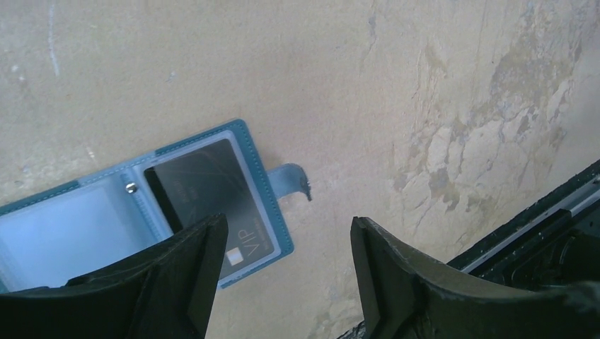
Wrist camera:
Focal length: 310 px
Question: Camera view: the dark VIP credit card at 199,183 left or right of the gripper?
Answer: Should be left.

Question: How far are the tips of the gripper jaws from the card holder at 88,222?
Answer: It's 11.2 cm.

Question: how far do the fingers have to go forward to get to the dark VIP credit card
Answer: The dark VIP credit card: 3.9 cm.

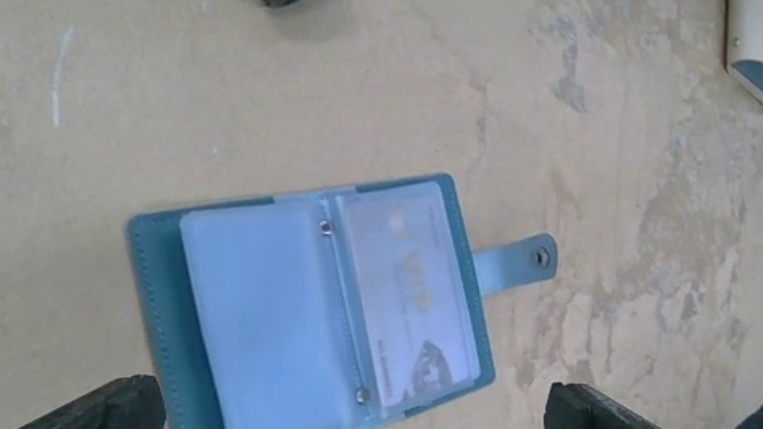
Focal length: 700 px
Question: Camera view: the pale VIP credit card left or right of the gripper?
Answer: Should be right.

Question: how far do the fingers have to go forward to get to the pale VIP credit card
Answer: The pale VIP credit card: 11.9 cm.

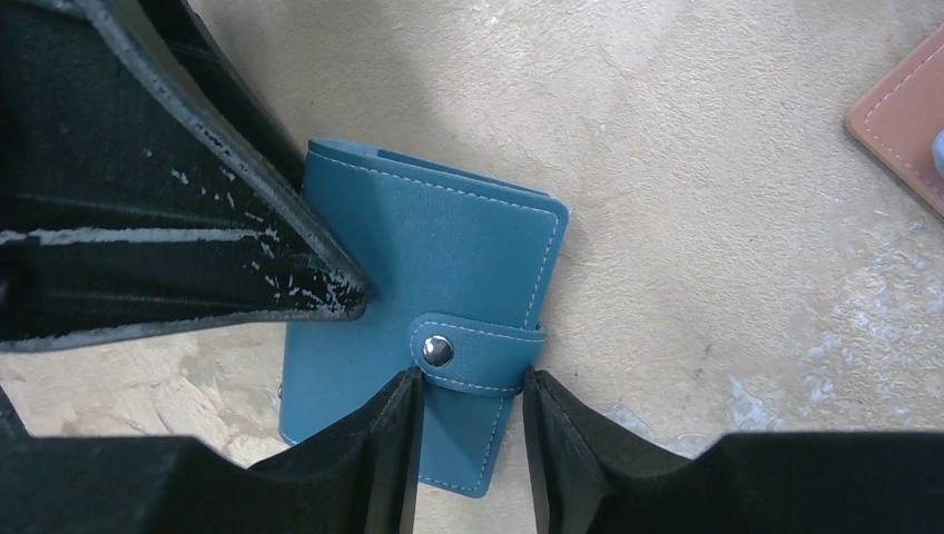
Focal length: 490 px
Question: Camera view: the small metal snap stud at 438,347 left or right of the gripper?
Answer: Should be left.

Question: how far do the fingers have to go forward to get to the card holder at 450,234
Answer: The card holder at 450,234: 2.5 cm.

